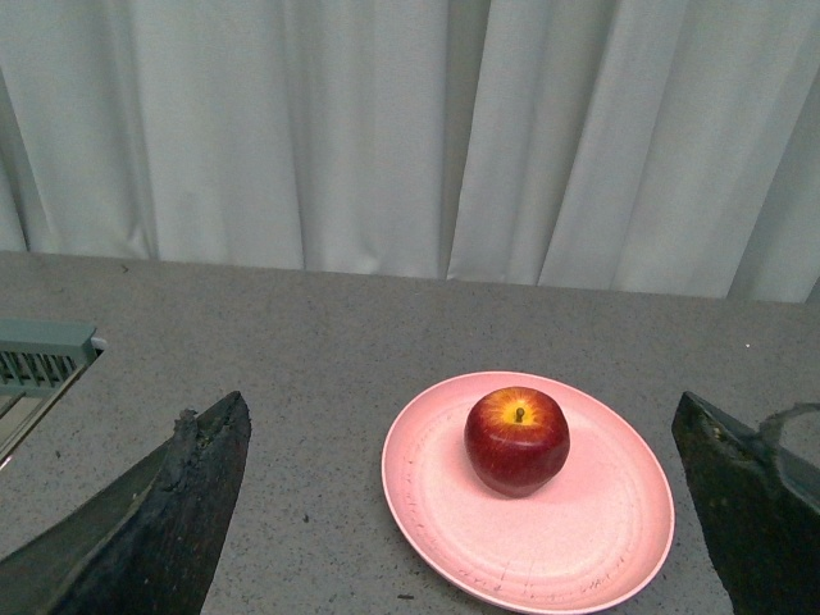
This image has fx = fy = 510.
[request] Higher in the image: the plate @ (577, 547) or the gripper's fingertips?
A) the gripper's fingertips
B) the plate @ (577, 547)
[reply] A
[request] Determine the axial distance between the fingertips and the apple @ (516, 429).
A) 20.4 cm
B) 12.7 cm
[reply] A
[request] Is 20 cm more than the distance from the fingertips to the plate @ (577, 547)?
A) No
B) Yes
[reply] A
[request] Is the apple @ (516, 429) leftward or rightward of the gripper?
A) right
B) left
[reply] A
